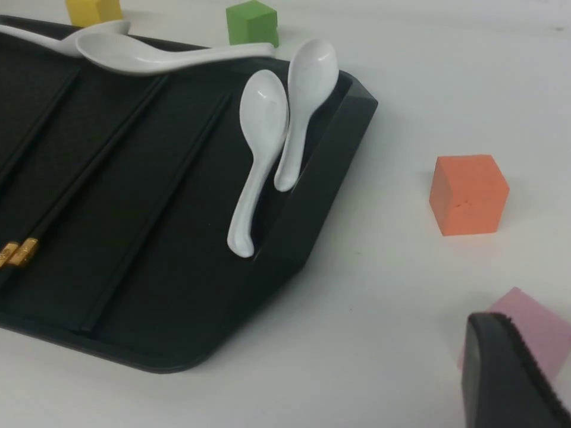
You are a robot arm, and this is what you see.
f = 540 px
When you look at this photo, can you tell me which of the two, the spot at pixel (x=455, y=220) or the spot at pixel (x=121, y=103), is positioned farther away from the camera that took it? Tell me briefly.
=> The spot at pixel (x=121, y=103) is further.
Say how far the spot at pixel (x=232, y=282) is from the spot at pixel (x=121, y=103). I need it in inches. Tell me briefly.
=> 8.3 in or so.
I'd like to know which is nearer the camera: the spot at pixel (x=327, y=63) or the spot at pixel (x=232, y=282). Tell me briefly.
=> The closer one is the spot at pixel (x=232, y=282).
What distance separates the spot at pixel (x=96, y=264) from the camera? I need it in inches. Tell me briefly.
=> Roughly 12.4 in.
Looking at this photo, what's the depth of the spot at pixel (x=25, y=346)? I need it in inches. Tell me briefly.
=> Estimated at 11.6 in.
